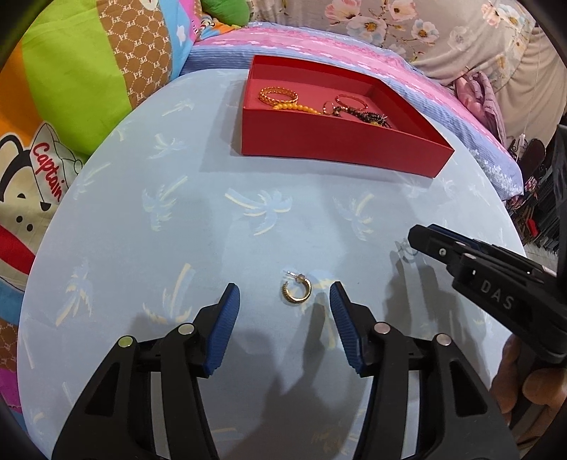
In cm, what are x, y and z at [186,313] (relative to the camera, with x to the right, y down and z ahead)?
(-5.7, 5.0, 11.4)

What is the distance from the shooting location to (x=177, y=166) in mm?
175

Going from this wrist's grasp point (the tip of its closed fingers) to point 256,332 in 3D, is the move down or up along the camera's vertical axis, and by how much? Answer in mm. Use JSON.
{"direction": "down", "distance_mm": 24}

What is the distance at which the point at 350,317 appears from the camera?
3.37 inches

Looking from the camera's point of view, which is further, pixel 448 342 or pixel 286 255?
pixel 286 255

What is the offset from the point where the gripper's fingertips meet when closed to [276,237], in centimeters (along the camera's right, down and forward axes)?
(-0.5, -2.9, 2.1)

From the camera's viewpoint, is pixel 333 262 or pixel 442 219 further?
pixel 442 219

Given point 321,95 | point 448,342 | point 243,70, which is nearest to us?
point 448,342

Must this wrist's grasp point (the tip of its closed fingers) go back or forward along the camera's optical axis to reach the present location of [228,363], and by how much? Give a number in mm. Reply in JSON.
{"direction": "back", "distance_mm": 29}

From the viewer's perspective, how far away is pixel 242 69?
0.357 m

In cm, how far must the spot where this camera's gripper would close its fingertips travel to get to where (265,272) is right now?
1.4

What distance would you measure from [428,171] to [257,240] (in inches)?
8.79

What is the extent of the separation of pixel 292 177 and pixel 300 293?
0.329 feet

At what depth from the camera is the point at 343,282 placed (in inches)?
5.51

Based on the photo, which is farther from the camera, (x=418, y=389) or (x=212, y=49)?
(x=212, y=49)

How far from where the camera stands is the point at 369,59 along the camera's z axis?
0.584m

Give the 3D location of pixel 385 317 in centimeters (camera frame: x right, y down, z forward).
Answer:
(6.9, 6.0, 12.9)

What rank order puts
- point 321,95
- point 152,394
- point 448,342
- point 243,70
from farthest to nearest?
1. point 243,70
2. point 321,95
3. point 152,394
4. point 448,342

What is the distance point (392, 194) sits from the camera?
7.71 inches

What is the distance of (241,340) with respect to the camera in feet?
0.364

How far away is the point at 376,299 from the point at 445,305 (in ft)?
0.243

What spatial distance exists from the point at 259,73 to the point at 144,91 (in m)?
0.201

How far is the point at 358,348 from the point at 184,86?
0.406 meters

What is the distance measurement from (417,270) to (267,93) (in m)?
0.303

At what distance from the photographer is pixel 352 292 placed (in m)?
0.137

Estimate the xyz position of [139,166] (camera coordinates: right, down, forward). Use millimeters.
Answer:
(-137, -60, 169)

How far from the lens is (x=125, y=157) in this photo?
0.569 feet
